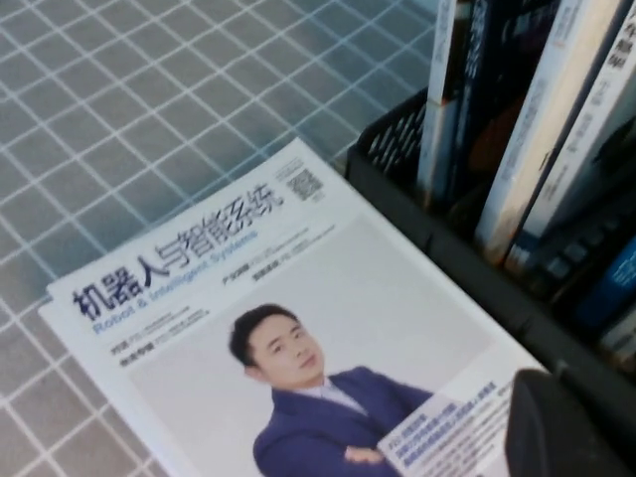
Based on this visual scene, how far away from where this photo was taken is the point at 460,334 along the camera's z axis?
1.287ft

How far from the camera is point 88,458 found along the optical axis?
1.215 feet

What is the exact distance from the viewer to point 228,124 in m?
0.503

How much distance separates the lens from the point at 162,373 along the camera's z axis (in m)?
0.374

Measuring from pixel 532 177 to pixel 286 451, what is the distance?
21.8 cm

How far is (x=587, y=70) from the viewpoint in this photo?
0.993 ft

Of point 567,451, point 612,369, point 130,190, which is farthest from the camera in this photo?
point 130,190

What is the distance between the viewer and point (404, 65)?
55.7 cm

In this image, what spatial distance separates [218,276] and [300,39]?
0.271m

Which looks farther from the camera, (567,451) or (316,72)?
(316,72)

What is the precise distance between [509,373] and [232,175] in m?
0.250

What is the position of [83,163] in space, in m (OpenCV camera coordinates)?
(-0.182, -0.069, 0.475)

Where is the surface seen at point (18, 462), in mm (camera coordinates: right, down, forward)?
(-178, 127, 364)

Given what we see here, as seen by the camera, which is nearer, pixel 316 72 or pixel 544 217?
pixel 544 217

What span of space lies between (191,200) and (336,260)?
0.127 metres

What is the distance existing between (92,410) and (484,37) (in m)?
0.331

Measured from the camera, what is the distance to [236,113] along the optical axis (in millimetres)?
511

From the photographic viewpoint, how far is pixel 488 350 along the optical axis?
38.7cm

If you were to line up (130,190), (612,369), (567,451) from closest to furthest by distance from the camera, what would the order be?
(567,451) → (612,369) → (130,190)

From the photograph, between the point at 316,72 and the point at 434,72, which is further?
the point at 316,72

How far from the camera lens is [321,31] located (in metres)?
0.571

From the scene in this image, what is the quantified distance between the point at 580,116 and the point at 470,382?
6.63 inches

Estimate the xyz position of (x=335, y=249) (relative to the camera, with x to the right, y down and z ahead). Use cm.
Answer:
(1.3, -0.1, 42.1)
